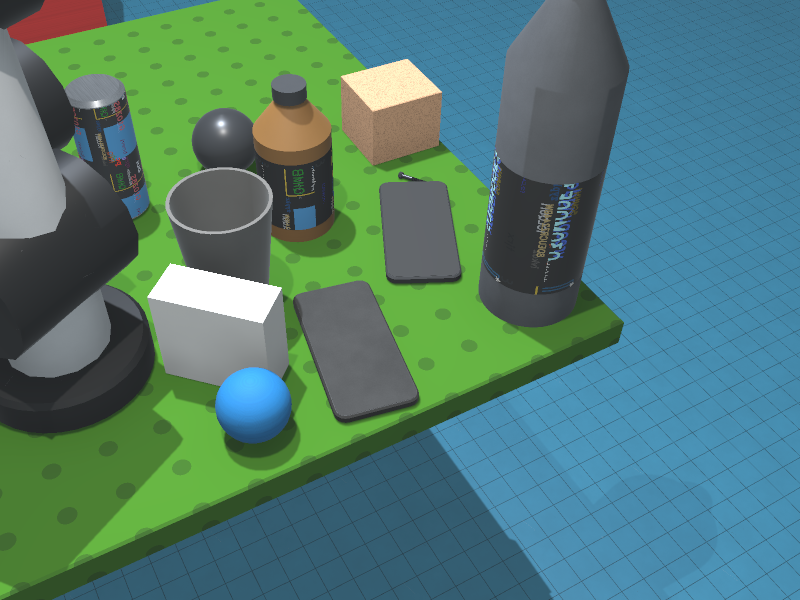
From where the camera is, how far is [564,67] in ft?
2.005

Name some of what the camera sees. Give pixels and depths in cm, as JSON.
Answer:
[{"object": "ball", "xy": [253, 405], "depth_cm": 64.9}, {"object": "phone", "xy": [354, 351], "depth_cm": 74.4}]

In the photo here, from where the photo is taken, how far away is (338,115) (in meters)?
1.002

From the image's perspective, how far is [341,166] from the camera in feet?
3.071

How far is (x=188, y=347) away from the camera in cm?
70.0

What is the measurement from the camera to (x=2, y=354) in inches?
25.03

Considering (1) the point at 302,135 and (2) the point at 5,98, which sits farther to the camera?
(1) the point at 302,135

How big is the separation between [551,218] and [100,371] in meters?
0.364

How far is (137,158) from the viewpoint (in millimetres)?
836

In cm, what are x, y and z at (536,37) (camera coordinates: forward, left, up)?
(61.8, -9.4, 18.0)

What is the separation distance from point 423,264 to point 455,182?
138mm

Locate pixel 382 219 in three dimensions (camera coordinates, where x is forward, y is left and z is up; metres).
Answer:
(0.866, 0.017, 0.077)

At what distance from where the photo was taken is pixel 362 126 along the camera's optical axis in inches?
36.49

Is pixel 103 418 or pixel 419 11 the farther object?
pixel 419 11

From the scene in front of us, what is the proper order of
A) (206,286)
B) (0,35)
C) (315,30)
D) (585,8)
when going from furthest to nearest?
(315,30), (206,286), (585,8), (0,35)

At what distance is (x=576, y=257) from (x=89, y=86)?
44.5 centimetres

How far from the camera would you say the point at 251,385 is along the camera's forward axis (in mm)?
654

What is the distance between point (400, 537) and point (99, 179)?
1.039m
